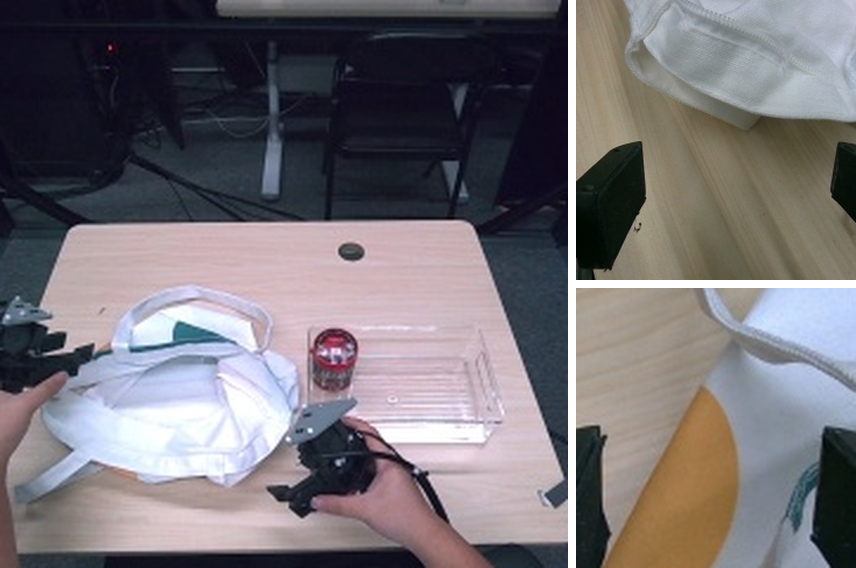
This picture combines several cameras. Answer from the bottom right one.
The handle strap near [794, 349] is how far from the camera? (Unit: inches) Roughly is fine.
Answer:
6in
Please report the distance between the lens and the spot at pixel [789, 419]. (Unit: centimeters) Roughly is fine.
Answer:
19cm
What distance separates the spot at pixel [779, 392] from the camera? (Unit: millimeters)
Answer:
190mm
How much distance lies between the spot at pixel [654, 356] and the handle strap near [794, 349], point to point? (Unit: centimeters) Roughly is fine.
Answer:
12cm
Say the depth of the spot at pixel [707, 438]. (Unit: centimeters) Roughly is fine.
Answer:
18cm
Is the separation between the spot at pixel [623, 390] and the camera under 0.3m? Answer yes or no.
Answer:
yes
